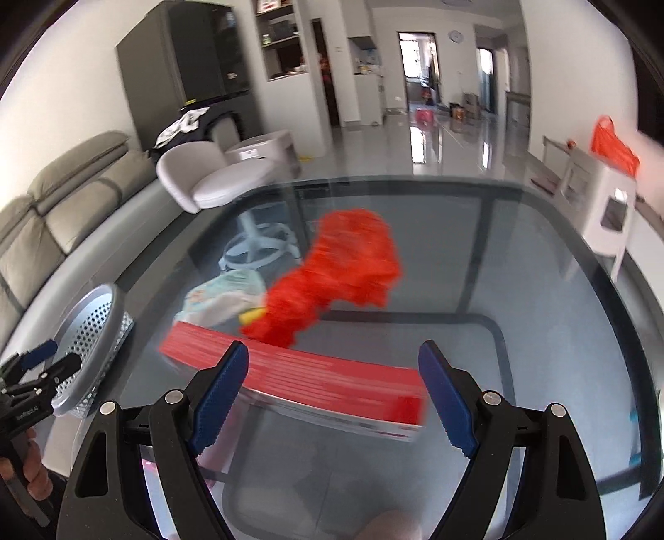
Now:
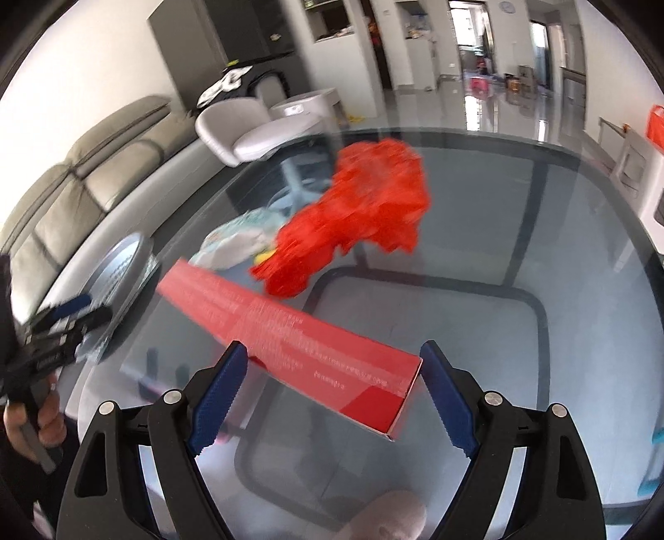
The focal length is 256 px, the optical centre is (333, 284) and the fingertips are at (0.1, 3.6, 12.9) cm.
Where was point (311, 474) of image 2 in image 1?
[299, 509]
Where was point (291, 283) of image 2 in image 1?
[281, 340]
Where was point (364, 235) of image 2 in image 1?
[344, 297]
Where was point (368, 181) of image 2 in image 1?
[349, 255]
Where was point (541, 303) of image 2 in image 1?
[496, 323]
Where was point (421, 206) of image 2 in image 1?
[394, 274]
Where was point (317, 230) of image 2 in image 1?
[305, 296]
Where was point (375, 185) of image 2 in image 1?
[356, 258]
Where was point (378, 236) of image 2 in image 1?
[356, 298]
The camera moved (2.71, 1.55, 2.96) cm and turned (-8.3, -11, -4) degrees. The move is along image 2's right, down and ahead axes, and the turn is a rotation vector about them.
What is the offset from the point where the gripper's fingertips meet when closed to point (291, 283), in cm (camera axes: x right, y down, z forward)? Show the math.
Same point in image 1: (281, 340)
Lens distortion: small
With the camera's turn undone = (281, 340) rotated by (8.3, 11, 4) degrees = (329, 299)
Parallax in x = 329 - 291 = 38 px
Pixels from centre = 329 - 333 = -4 px
Depth = (focal length · move right - pixels from centre · move ahead) / parallax = (256 · 2.71 - (-4) · 2.96) / 38 = (693.76 - (-11.84)) / 38 = 705.6 / 38 = 18.6 cm
Right of the camera = (x - centre x) · depth / focal length = (291 - 333) · 18.6 / 256 = -3.1 cm
Down from the camera = (y - centre y) · depth / focal length = (283 - 284) · 18.6 / 256 = -0.1 cm
Offset = (right, down, depth) - fingertips = (-3.1, -0.1, 18.6) - (0.1, 3.6, 12.9) = (-3.2, -3.7, 5.7) cm
Between the fingers? no
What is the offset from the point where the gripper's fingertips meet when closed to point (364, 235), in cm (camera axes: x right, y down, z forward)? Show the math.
Same point in image 1: (344, 297)
Lens distortion: small
With the camera's turn undone = (344, 297) rotated by (8.3, 11, 4) degrees = (395, 262)
Parallax in x = 395 - 364 = 31 px
Pixels from centre = 395 - 333 = 62 px
Depth = (focal length · move right - pixels from centre · move ahead) / parallax = (256 · 2.71 - 62 · 2.96) / 31 = (693.76 - 183.52) / 31 = 510.24 / 31 = 16.5 cm
Right of the camera = (x - centre x) · depth / focal length = (364 - 333) · 16.5 / 256 = 2.0 cm
Down from the camera = (y - centre y) · depth / focal length = (235 - 284) · 16.5 / 256 = -3.2 cm
Offset = (right, down, depth) - fingertips = (2.0, -3.2, 16.5) - (0.1, 3.6, 12.9) = (1.9, -6.8, 3.6) cm
Between the fingers? no
